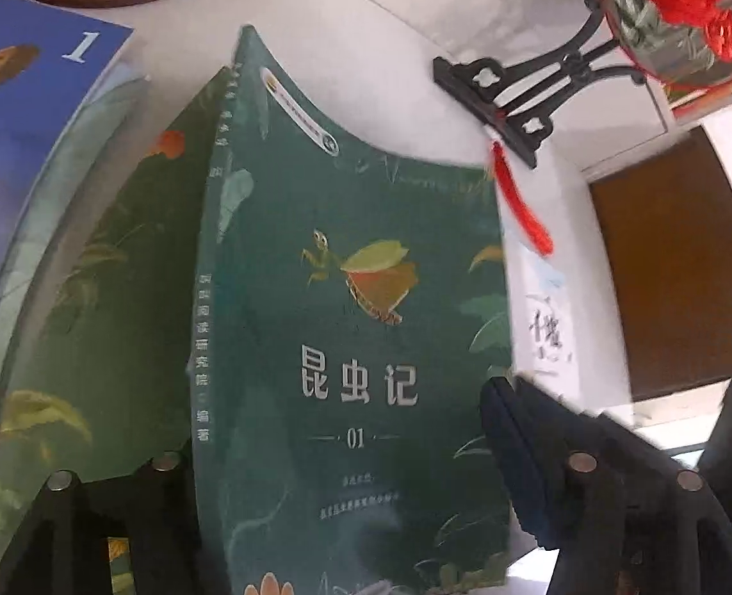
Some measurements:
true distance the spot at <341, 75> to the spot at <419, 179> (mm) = 96
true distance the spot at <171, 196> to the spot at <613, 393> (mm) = 484
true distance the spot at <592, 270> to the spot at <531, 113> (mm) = 224
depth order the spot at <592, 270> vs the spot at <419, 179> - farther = spot at <592, 270>
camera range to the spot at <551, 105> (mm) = 319
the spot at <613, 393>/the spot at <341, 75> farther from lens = spot at <613, 393>
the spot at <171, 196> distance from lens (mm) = 129
